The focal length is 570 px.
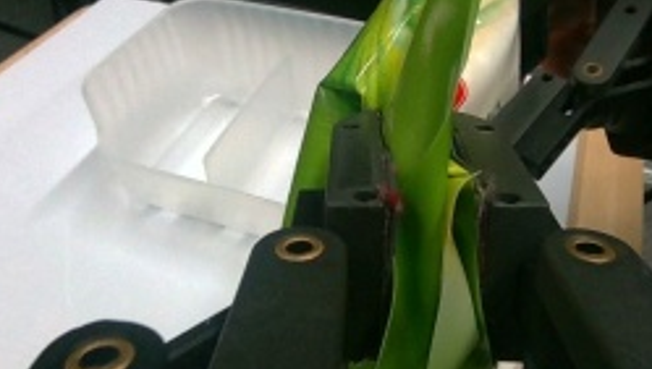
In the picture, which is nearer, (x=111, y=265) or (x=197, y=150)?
(x=111, y=265)

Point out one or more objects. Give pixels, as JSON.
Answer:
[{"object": "clear plastic tray", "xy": [210, 108]}, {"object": "film", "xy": [420, 221]}]

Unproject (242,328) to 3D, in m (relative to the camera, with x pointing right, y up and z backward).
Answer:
(-0.008, -0.015, -0.060)

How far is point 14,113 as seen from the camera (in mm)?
486

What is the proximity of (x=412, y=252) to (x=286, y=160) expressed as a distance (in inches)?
14.00

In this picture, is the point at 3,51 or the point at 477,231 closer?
the point at 477,231

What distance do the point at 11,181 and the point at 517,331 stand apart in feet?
1.43

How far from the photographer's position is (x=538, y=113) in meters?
0.14

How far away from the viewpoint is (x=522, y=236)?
0.244 feet

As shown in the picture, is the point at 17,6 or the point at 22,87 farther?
the point at 17,6

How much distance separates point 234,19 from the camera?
0.43 meters

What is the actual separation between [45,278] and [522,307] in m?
0.36

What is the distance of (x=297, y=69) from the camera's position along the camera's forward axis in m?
0.43

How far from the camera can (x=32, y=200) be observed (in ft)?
1.37

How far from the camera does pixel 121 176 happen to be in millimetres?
385

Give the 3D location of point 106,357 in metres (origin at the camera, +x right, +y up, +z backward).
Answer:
(-0.023, -0.018, -0.062)

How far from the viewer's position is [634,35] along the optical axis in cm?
14.5

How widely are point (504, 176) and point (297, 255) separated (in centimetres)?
3.3
